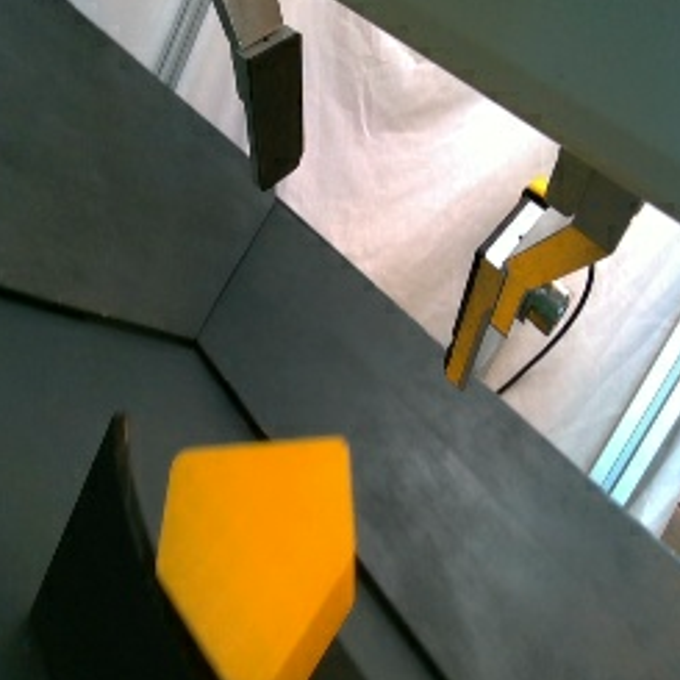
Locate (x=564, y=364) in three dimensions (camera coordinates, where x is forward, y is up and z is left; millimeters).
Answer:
(504, -22, -260)

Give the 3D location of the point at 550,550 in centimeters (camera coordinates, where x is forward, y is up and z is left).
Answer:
(35.9, -13.1, -17.4)

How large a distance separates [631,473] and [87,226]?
21.14 inches

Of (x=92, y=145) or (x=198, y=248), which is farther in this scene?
(x=198, y=248)

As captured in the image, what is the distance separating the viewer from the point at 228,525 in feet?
0.463

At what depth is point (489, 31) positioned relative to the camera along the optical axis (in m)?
0.069

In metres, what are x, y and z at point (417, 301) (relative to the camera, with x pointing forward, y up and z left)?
(0.600, 0.040, -0.107)

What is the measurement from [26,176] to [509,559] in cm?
44.2

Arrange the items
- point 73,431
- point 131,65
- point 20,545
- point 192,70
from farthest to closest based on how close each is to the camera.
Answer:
point 192,70 → point 131,65 → point 73,431 → point 20,545

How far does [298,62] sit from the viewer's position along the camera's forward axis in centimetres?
14.1

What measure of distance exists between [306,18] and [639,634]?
812mm

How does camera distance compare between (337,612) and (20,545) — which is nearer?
(337,612)

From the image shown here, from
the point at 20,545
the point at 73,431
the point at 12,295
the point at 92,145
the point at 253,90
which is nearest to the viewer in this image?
the point at 253,90

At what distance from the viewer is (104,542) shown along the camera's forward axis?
0.507ft

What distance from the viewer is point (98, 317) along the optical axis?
1.216ft

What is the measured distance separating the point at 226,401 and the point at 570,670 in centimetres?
32.8

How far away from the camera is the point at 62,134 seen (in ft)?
1.161

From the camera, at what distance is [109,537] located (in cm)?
15.3

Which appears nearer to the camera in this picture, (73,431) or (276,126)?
(276,126)

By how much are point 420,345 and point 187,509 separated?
0.360m

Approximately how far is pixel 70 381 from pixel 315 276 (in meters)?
0.288

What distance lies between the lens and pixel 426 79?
674 mm

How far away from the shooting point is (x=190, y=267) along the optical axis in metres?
0.462
